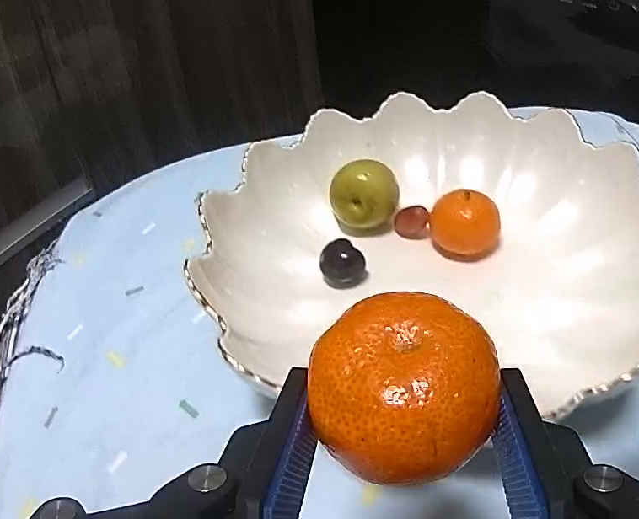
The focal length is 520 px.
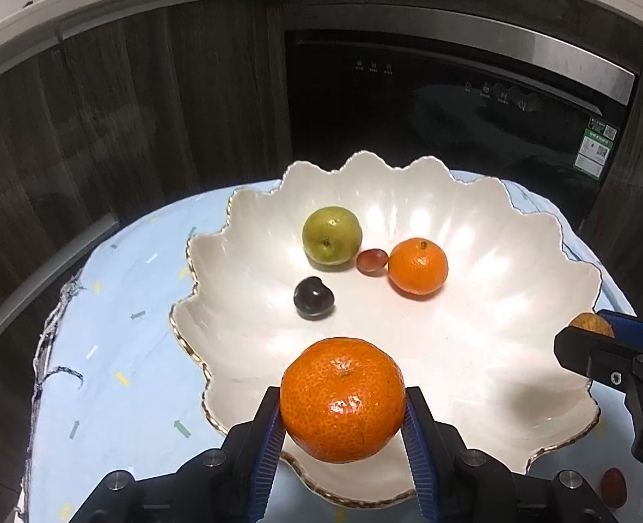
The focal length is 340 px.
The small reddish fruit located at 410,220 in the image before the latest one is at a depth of 33.8 cm.
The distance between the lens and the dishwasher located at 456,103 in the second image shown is 43.9 cm.
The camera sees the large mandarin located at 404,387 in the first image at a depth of 9.6 cm.
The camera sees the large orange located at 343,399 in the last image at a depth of 9.1 cm.
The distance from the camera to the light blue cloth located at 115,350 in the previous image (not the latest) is 31.6 cm.
